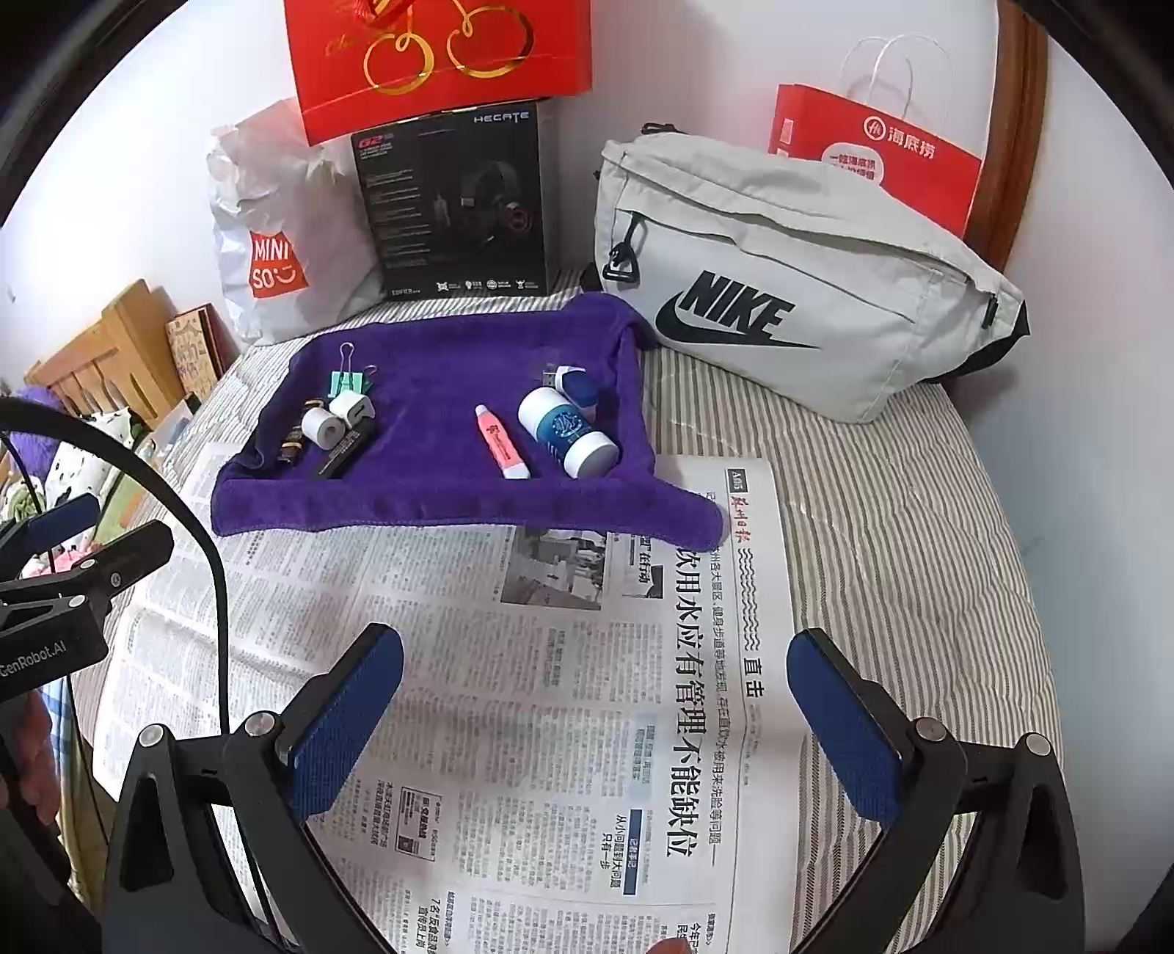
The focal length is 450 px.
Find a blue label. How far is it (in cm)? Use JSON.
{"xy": [564, 425], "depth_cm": 29.6}
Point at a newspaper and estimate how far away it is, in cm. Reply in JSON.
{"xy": [577, 773], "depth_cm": 19.8}
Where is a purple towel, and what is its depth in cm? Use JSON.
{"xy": [430, 352], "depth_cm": 40.2}
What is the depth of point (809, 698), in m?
0.09
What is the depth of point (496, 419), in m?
0.33
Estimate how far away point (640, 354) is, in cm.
41.2
